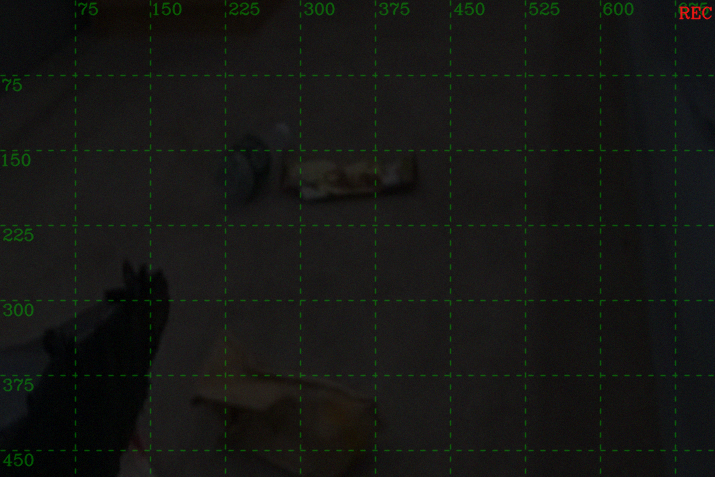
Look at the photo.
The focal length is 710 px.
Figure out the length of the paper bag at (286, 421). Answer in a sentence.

I make the paper bag at (286, 421) about 17.5 centimetres.

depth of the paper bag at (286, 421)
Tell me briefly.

Approximately 66.3 centimetres.

